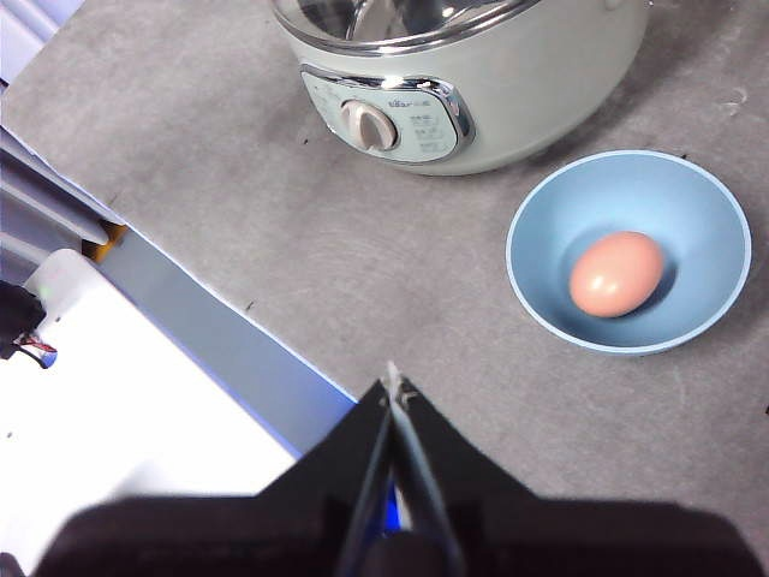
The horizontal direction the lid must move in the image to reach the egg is right.
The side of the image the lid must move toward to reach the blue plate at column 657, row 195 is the right.
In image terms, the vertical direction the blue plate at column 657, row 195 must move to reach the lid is up.
